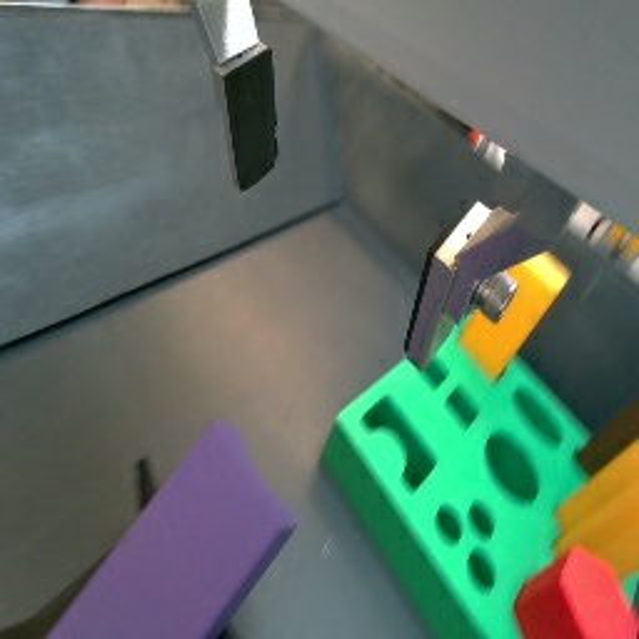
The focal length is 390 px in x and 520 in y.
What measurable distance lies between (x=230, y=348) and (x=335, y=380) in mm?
113

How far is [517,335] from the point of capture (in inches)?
14.74

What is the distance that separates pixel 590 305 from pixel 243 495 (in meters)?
0.434

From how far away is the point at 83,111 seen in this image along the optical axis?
0.374 meters

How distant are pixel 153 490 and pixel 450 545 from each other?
215 millimetres

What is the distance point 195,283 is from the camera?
43.5cm

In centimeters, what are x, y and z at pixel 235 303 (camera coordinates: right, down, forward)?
(-8.5, -1.4, 43.6)

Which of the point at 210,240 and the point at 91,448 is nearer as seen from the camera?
the point at 91,448

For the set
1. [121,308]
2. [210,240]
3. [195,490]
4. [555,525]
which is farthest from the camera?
[210,240]

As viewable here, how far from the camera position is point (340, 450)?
13.15 inches

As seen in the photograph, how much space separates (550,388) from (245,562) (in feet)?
1.440

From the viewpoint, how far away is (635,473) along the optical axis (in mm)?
276

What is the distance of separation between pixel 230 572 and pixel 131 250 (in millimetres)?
292

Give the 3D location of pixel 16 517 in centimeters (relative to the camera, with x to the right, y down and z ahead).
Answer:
(-20.5, 10.4, 26.8)

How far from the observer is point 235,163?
0.493 ft

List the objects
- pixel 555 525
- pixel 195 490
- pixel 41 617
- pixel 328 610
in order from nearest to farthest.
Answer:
pixel 195 490, pixel 41 617, pixel 328 610, pixel 555 525

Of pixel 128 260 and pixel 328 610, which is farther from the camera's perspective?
pixel 128 260

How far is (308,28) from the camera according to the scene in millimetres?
572

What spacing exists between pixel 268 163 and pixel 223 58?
36 millimetres

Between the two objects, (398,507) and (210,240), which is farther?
(210,240)

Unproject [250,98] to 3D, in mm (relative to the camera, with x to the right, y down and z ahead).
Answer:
(-23, -62, 144)

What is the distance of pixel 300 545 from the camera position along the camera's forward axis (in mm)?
313

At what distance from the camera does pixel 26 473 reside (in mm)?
284
